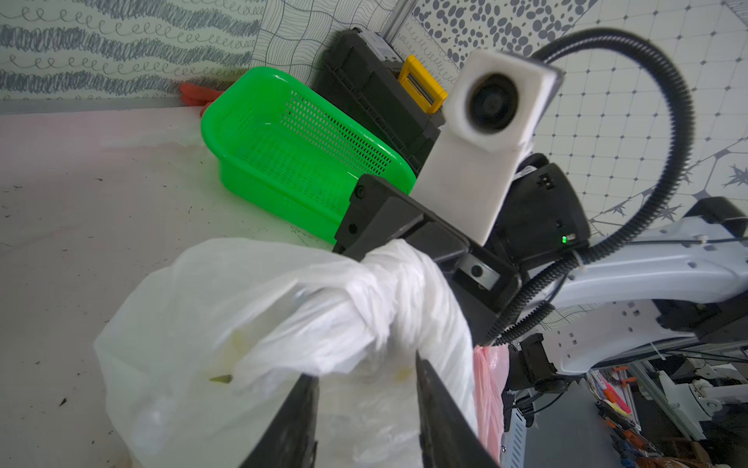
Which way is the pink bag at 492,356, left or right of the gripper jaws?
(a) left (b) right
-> (b) right
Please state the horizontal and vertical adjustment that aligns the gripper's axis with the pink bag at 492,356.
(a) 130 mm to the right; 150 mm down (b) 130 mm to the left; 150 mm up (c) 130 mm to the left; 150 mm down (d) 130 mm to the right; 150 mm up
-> (a) 130 mm to the right; 150 mm down
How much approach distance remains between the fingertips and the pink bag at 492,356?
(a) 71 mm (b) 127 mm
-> (b) 127 mm
